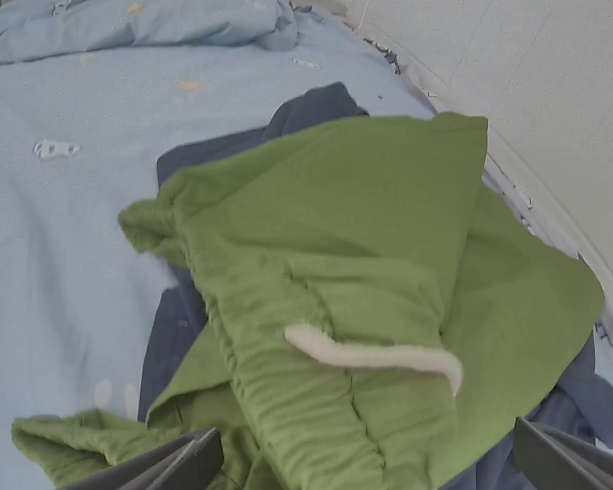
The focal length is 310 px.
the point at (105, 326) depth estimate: 17.1 centimeters
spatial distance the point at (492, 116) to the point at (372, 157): 36.3 centimeters
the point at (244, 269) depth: 9.9 centimeters
